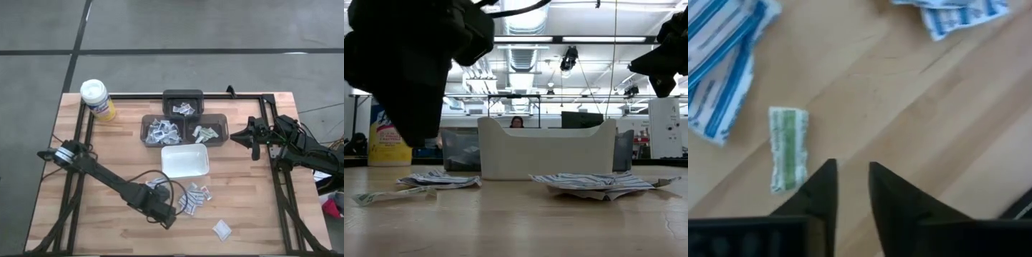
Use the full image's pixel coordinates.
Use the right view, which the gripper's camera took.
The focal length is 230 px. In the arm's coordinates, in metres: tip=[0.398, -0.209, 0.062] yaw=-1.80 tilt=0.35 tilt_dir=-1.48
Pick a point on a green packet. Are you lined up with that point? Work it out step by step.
Green packet: pixel (787, 147)
Spot straight below the gripper: (829, 146)
Error right in the image ~ -0.027 m
Error up in the image ~ 0.001 m
Image right, in the arm's axes = (cos(yaw), sin(yaw)) = (cos(-1.80), sin(-1.80)) = (-0.227, -0.974)
Image up, in the arm's axes = (-sin(yaw), cos(yaw)) = (0.974, -0.227)
Move = error right * image right + error up * image up = -0.027 * (-0.227, -0.974) + 0.001 * (0.974, -0.227) = (0.007, 0.026) m
Goal = tip + move = (0.398, -0.209) + (0.007, 0.026) = (0.405, -0.183) m
Distance to move = sqrt(0.007**2 + 0.026**2) = 0.027 m
Lined up (within 0.02 m)? 0.027 >= 0.02, so no
